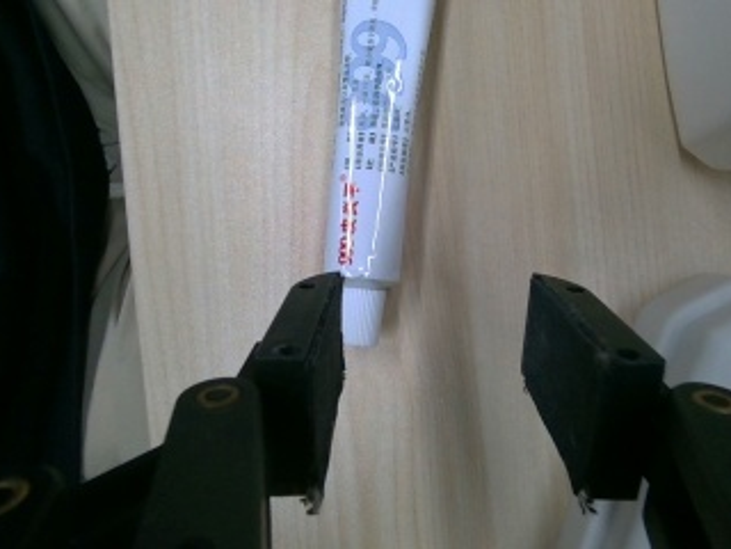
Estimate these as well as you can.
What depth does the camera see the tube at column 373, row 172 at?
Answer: 5.2 inches
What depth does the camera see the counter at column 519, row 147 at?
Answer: 5.7 inches
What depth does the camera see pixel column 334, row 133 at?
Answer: 6.0 inches
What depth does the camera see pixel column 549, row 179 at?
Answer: 5.7 inches
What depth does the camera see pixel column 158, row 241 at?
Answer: 6.4 inches
